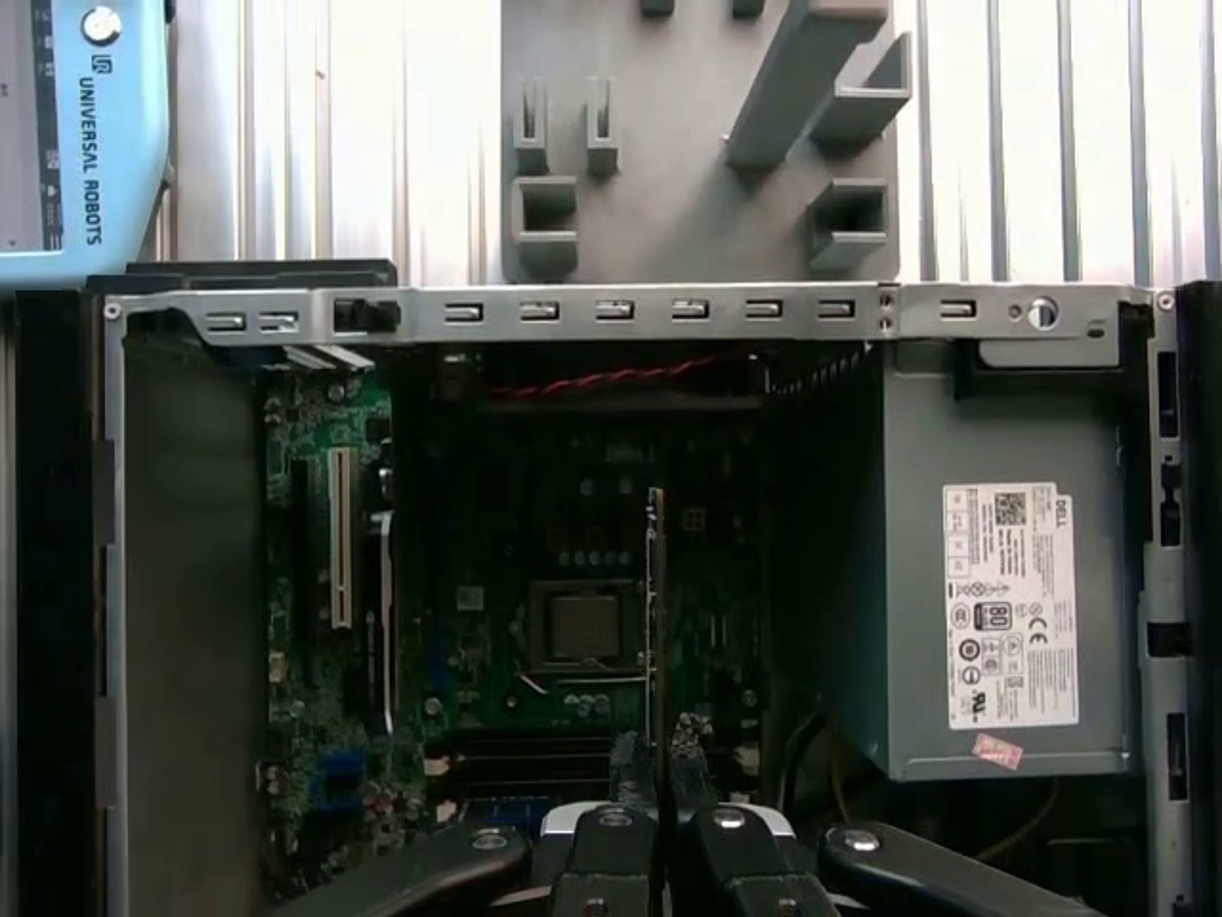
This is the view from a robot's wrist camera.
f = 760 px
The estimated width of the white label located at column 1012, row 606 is 42 millimetres.
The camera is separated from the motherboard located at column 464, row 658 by 372 millimetres.
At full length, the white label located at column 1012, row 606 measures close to 77 millimetres.
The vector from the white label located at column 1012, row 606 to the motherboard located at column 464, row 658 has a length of 245 millimetres.
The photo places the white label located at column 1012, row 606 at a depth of 239 millimetres.
